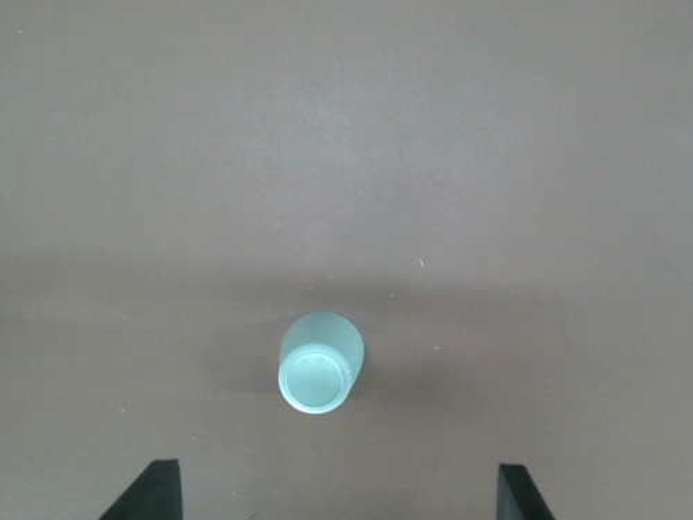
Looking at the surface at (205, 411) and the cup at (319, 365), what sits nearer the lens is the cup at (319, 365).
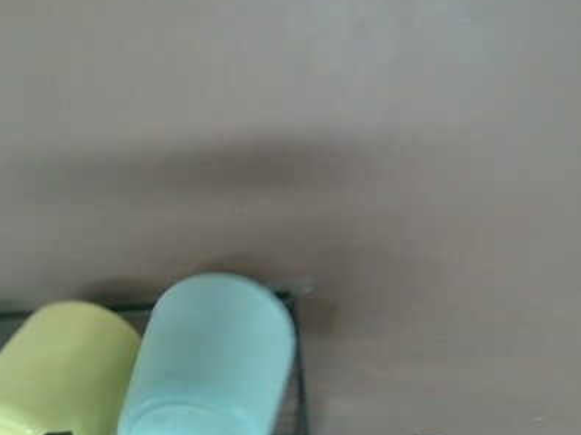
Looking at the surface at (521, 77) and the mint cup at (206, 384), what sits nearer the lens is the mint cup at (206, 384).
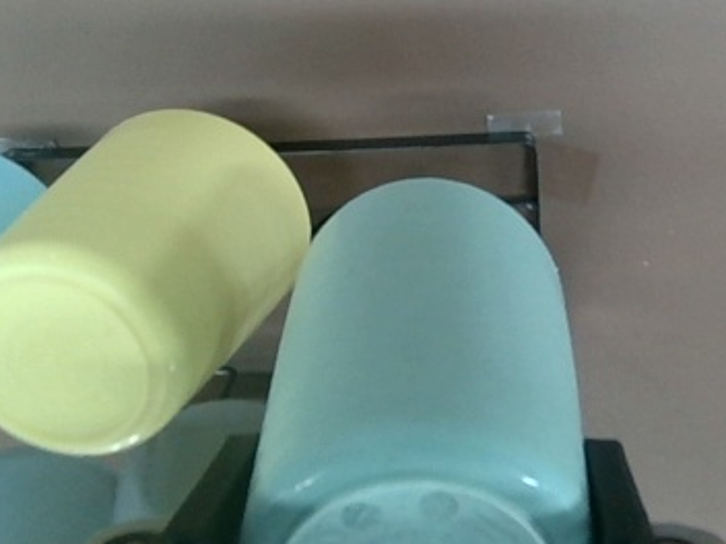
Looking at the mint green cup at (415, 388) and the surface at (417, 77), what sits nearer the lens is the mint green cup at (415, 388).
